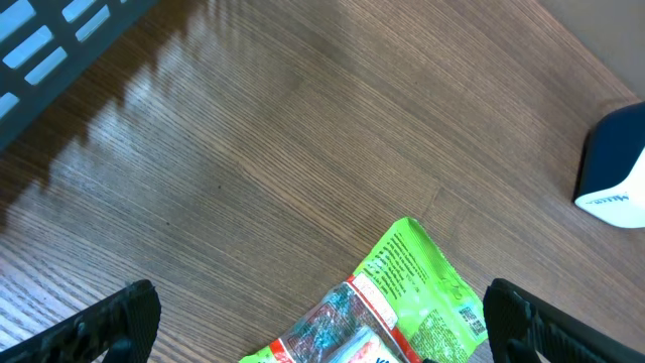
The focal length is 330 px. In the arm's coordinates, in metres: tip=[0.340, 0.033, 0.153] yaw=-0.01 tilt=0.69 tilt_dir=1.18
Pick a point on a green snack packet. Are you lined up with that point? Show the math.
Green snack packet: pixel (404, 296)
Going straight down, the gripper lands at: (257, 262)
Error right in the picture ≈ 0.115 m
Error up in the picture ≈ -0.026 m
Picture right, in the arm's axes = (cos(yaw), sin(yaw)) = (cos(-0.01), sin(-0.01)) = (1.000, -0.010)
Picture up, in the arm's axes = (-sin(yaw), cos(yaw)) = (0.010, 1.000)
Move = error right × picture right + error up × picture up = 0.115 × (1.000, -0.010) + (-0.026) × (0.010, 1.000) = (0.115, -0.027) m
Target = tip + move = (0.340, 0.033) + (0.115, -0.027) = (0.455, 0.006) m
Distance to move = √(0.115² + (-0.027)²) = 0.118 m
Lined up (within 0.02 m)? 0.118 ≥ 0.02, so no
